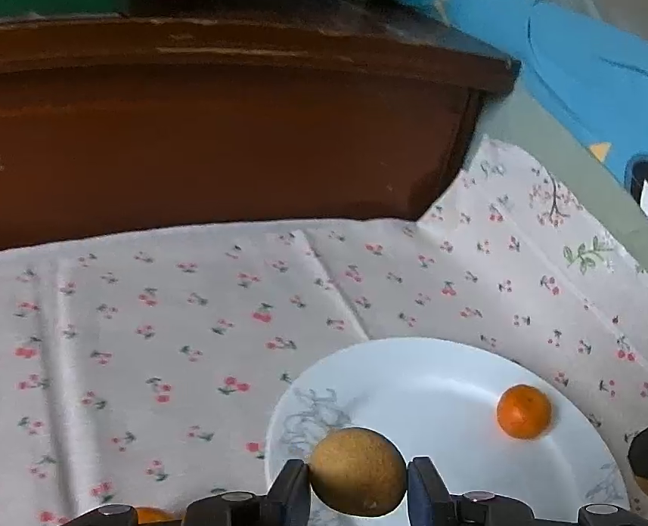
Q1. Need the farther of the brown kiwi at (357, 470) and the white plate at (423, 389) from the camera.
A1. white plate

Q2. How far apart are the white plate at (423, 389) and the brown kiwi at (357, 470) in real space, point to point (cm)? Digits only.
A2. 20.7

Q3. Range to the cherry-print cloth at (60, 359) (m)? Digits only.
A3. 0.307

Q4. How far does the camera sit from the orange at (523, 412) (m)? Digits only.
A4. 0.304

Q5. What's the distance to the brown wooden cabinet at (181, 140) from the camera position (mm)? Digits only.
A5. 391

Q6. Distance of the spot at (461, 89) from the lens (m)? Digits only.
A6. 0.453

